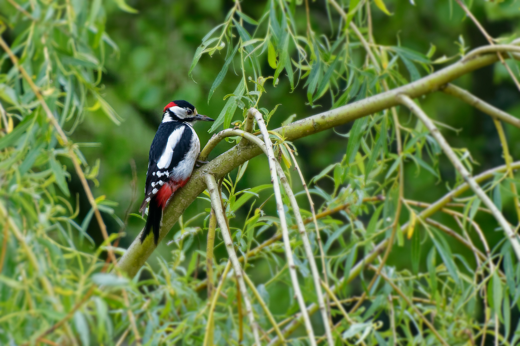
At full length, the great spotted woodpecker at pixel (170,160) measures close to 21.0 cm.
